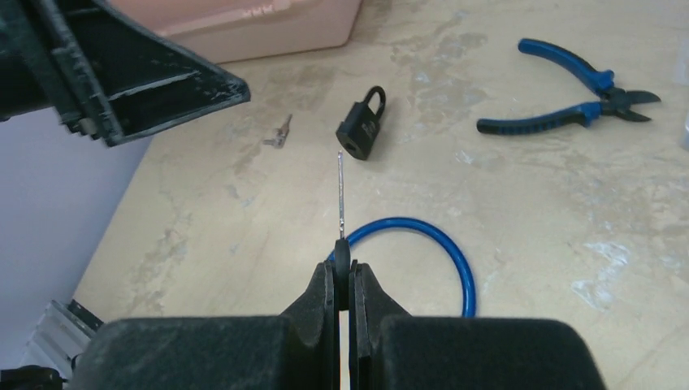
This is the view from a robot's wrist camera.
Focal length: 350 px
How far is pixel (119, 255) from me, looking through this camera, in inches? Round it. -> Estimated at 24in.
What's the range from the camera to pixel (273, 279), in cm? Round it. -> About 44cm.
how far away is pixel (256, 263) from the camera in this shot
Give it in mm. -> Roughly 466mm from the viewpoint.
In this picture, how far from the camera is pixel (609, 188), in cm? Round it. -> It's about 31cm away.
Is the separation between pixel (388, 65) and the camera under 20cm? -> no
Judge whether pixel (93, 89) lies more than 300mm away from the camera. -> no
